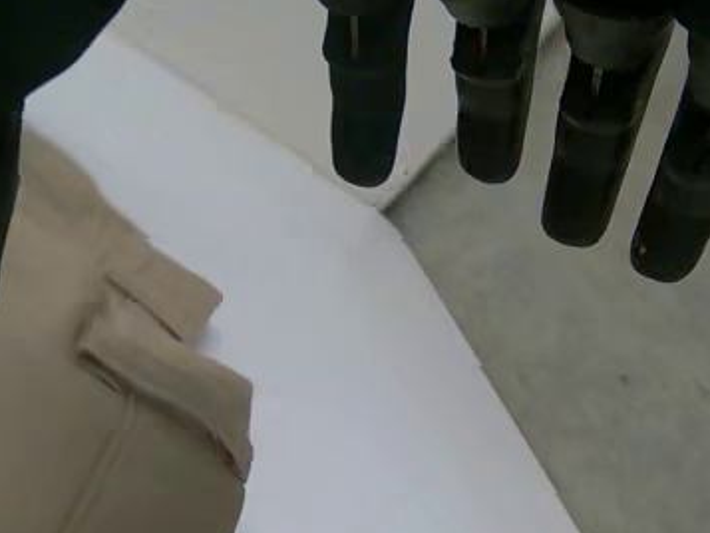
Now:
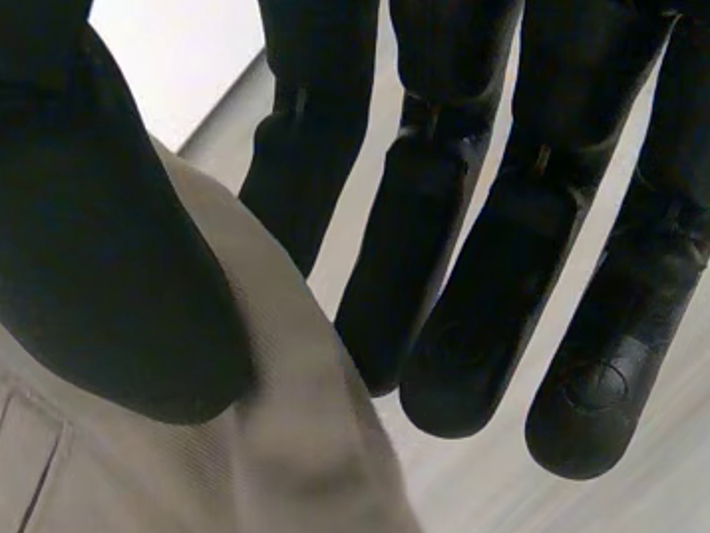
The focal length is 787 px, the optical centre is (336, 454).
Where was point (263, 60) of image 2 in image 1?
out of view
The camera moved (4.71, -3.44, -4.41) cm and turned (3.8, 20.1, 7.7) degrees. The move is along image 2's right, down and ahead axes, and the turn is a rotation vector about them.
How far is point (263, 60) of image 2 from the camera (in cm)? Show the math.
In image 1: out of view, so can't triangulate
Depth by eye: about 85.2 cm
